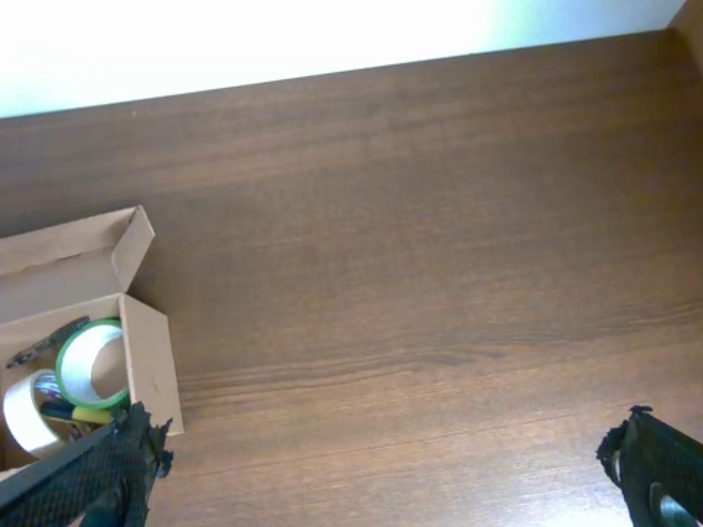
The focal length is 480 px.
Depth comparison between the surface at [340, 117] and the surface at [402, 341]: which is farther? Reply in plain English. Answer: I think the surface at [340, 117].
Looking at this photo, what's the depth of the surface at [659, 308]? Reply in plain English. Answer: Estimated at 20.9 inches.
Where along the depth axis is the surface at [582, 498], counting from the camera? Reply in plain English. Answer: Around 18.6 inches.
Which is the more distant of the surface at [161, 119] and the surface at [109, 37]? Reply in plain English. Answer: Probably the surface at [161, 119].
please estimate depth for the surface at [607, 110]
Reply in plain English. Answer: 24.6 inches from the camera.
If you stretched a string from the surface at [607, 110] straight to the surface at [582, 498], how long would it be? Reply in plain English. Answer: Around 19.4 inches.
